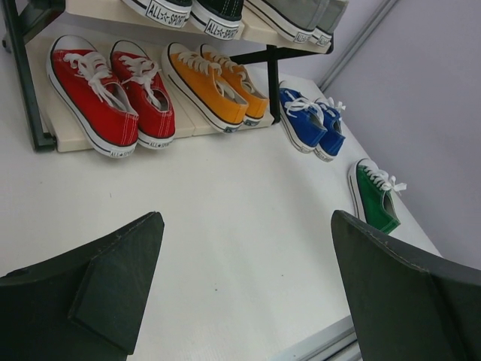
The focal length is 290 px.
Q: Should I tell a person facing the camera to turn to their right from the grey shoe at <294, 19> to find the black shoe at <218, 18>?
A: yes
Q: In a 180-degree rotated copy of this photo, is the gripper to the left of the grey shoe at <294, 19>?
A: no
